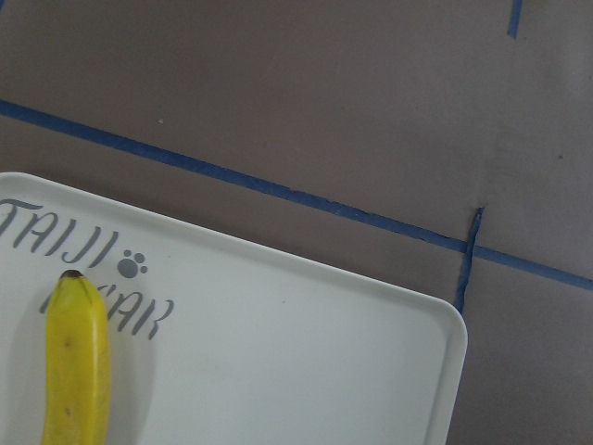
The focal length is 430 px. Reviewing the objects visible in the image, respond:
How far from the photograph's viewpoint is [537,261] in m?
0.392

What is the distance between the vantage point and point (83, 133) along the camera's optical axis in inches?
11.86

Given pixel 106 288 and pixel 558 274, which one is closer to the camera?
pixel 106 288

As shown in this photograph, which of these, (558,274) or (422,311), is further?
(558,274)

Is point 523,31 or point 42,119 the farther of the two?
point 523,31

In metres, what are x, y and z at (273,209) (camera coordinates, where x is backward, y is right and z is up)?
(-0.332, -0.018, 0.012)

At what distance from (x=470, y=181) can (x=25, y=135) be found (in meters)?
0.349

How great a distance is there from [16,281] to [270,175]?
0.613ft

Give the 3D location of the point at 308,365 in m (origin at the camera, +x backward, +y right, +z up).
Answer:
(-0.326, 0.008, -0.106)

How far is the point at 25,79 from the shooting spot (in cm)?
29.5

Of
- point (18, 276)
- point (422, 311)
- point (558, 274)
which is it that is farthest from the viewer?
point (558, 274)

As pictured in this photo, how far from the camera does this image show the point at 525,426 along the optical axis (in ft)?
1.230

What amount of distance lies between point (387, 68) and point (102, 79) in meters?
0.227

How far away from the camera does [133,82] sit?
0.313m

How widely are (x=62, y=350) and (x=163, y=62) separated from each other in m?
0.210

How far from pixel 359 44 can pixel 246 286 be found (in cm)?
22.2

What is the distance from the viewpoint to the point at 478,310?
37.2 centimetres

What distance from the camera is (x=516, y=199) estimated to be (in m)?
0.391

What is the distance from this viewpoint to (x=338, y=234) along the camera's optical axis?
1.129 feet

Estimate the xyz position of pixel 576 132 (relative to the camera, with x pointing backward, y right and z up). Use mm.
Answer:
(-416, 271, 90)

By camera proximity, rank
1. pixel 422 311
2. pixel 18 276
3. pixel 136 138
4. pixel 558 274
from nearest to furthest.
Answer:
1. pixel 18 276
2. pixel 136 138
3. pixel 422 311
4. pixel 558 274

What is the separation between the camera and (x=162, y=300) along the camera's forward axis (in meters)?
0.303

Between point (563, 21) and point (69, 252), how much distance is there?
0.490 metres
